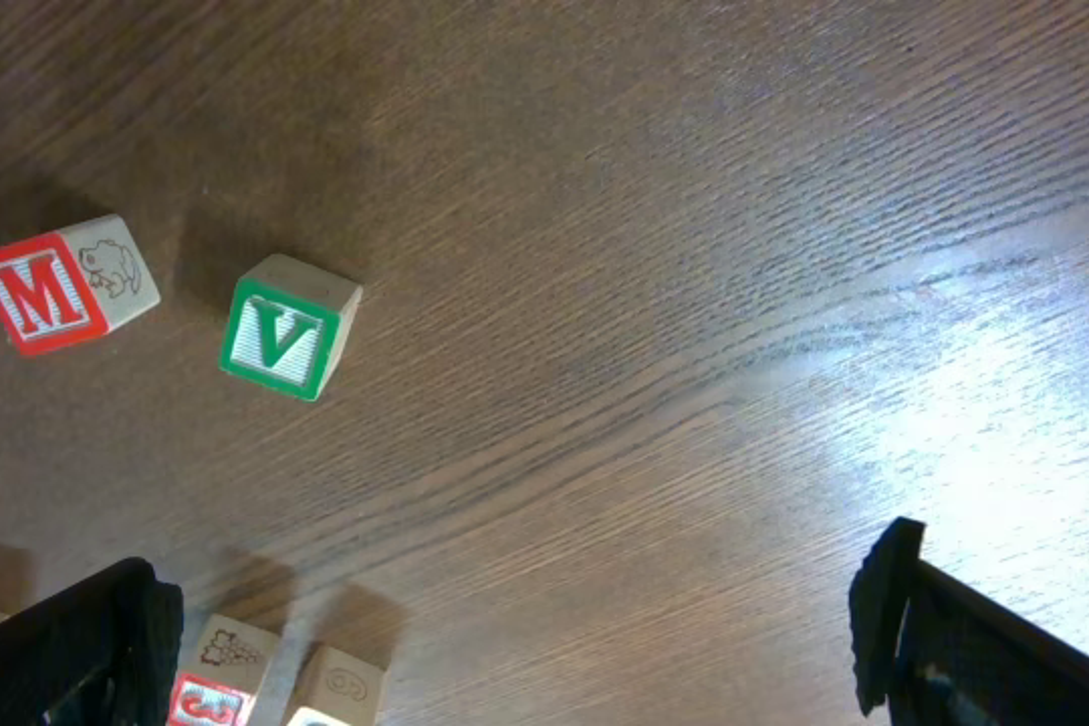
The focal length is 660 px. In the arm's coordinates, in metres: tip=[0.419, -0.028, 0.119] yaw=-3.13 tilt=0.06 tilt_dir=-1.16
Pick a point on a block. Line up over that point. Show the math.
Block: pixel (65, 283)
Going straight down, the gripper lands at: (493, 326)
Gap right in the image ≈ -0.117 m
Gap up in the image ≈ 0.020 m
Image right, in the arm's axes = (cos(yaw), sin(yaw)) = (cos(-3.13), sin(-3.13)) = (-1.000, -0.012)
Image up, in the arm's axes = (-sin(yaw), cos(yaw)) = (0.012, -1.000)
Move = gap right × image right + gap up × image up = -0.117 × (-1.000, -0.012) + 0.020 × (0.012, -1.000) = (0.117, -0.019) m
Goal = tip + move = (0.419, -0.028) + (0.117, -0.019) = (0.536, -0.047) m
Distance to move = √(0.117² + (-0.019)²) = 0.119 m
Lined up already (within 0.02 m)? 0.119 ≥ 0.02, so no
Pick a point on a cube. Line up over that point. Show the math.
Cube: pixel (226, 668)
Going straight down, the gripper lands at: (493, 326)
Gap right in the image ≈ -0.100 m
Gap up in the image ≈ -0.133 m
Image right, in the arm's axes = (cos(yaw), sin(yaw)) = (cos(-3.13), sin(-3.13)) = (-1.000, -0.012)
Image up, in the arm's axes = (-sin(yaw), cos(yaw)) = (0.012, -1.000)
Move = gap right × image right + gap up × image up = -0.100 × (-1.000, -0.012) + (-0.133) × (0.012, -1.000) = (0.098, 0.134) m
Goal = tip + move = (0.419, -0.028) + (0.098, 0.134) = (0.517, 0.106) m
Distance to move = √(0.098² + 0.134²) = 0.166 m
Lined up already (within 0.02 m)? 0.166 ≥ 0.02, so no
